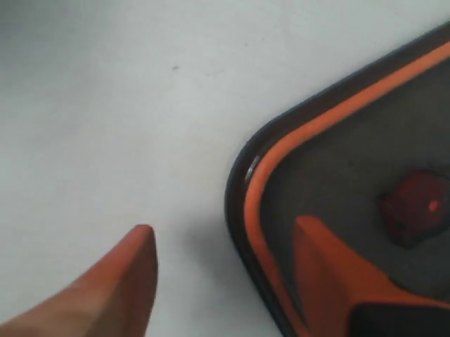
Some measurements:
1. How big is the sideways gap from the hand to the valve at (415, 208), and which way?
right: 9.4 centimeters
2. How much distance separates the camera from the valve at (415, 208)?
17.4 centimeters
